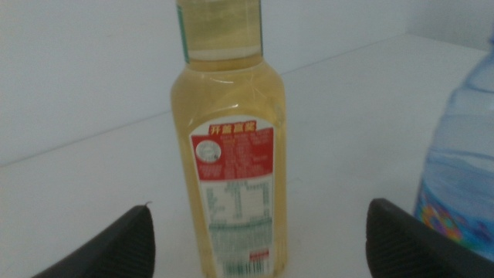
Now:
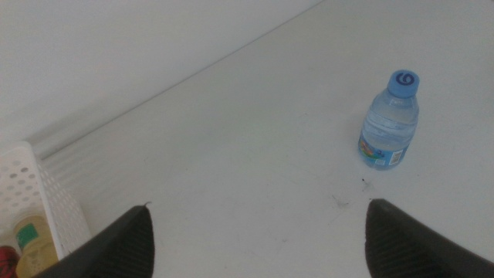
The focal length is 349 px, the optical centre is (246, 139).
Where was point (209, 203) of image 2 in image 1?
out of view
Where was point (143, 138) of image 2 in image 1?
[10, 200]
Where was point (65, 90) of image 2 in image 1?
out of view
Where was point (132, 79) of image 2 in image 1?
[24, 102]
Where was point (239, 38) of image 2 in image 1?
hidden
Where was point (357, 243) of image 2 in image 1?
out of view
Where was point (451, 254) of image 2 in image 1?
on the gripper
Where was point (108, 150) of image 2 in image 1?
out of view
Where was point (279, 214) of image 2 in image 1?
out of view
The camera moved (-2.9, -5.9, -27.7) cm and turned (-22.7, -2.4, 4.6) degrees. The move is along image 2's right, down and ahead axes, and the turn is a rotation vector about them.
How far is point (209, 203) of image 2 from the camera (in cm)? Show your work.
In image 1: out of view, so can't triangulate
Depth ≈ 52.7 cm
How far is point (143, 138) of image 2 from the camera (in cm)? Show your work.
In image 1: (10, 200)
Lens distortion: small
With the camera's turn undone = (10, 200) rotated by (22.7, 2.4, -4.6) degrees = (31, 78)
Disparity in x = 31 - 143 = -112 px
Pixels from centre = 31 - 246 = -215 px
Depth = (focal length * move right - pixels from centre * move ahead) / disparity = (349 * (-2.9) - (-215) * (-27.7)) / (-112) = (-1012.1 - 5955.5) / (-112) = -6967.6 / (-112) = 62.2 cm
